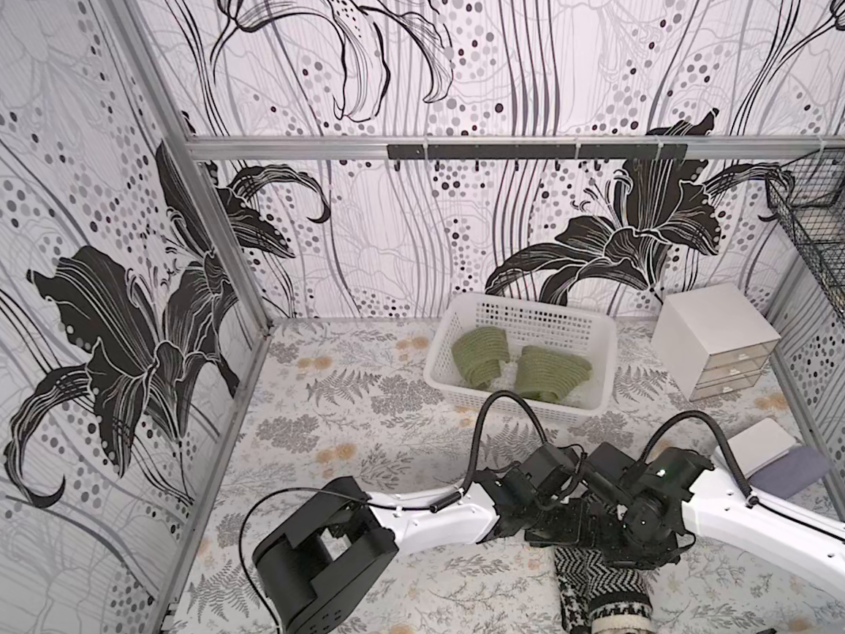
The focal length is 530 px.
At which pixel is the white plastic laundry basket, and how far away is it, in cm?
(562, 358), 105.3 cm
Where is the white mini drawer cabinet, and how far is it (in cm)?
(713, 341), 99.9 cm
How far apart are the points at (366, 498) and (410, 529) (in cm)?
5.2
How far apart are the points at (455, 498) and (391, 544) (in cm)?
11.9
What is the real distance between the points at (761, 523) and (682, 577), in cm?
40.9
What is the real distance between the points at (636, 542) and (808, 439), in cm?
58.7
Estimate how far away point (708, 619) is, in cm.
82.2
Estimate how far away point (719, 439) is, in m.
0.604
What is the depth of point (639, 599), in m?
0.734
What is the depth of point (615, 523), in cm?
73.9
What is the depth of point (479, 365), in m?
1.060
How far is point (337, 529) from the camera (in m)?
0.520
